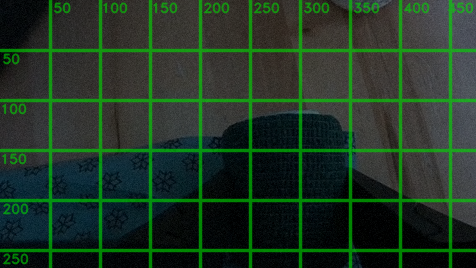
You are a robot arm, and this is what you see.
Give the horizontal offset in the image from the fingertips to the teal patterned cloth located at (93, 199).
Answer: left: 8.5 centimetres
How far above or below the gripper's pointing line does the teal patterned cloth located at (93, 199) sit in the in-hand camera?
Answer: down: 1.0 centimetres
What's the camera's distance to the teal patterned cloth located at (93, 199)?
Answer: 11.7 centimetres
